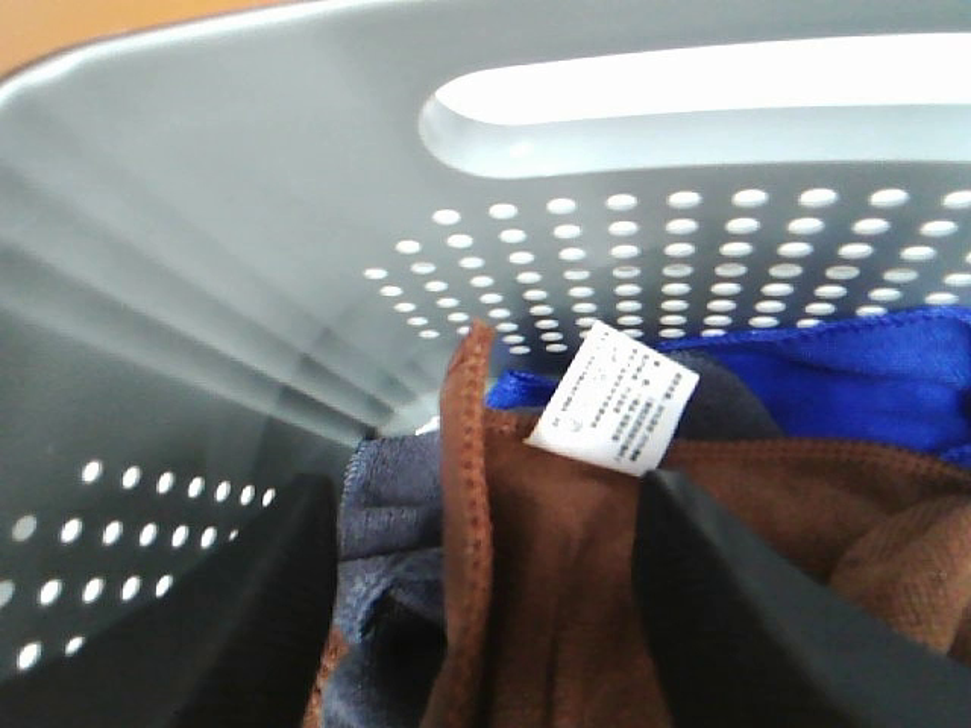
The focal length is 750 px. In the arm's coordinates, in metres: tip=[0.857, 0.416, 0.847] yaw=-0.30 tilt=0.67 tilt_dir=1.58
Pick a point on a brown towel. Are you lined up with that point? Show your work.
Brown towel: at (562, 577)
Where the gripper would land, going straight down: (490, 528)
Offset right in the picture ≈ 0.010 m
Offset up in the picture ≈ -0.008 m
Picture right, in the arm's axes = (cos(yaw), sin(yaw)) = (cos(-0.30), sin(-0.30)) = (0.955, -0.296)
Picture up, in the arm's axes = (-sin(yaw), cos(yaw)) = (0.296, 0.955)
Move = offset right × picture right + offset up × picture up = 0.010 × (0.955, -0.296) + (-0.008) × (0.296, 0.955) = (0.007, -0.011) m
New position = tip + move = (0.857, 0.416) + (0.007, -0.011) = (0.864, 0.405) m
Length of the move = √(0.007² + (-0.011)²) = 0.013 m
Lined up (within 0.02 m)? 0.013 < 0.02, so yes
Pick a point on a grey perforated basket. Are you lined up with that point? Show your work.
Grey perforated basket: at (229, 229)
Where the gripper would land, going straight down: (490, 528)
Offset right in the picture ≈ -0.043 m
Offset up in the picture ≈ 0.050 m
Picture right, in the arm's axes = (cos(yaw), sin(yaw)) = (cos(-0.30), sin(-0.30)) = (0.955, -0.296)
Picture up, in the arm's axes = (-sin(yaw), cos(yaw)) = (0.296, 0.955)
Move = offset right × picture right + offset up × picture up = -0.043 × (0.955, -0.296) + 0.050 × (0.296, 0.955) = (-0.026, 0.060) m
New position = tip + move = (0.857, 0.416) + (-0.026, 0.060) = (0.831, 0.476) m
Length of the move = √((-0.026)² + 0.060²) = 0.065 m
Lined up (within 0.02 m)? 0.065 ≥ 0.02, so no
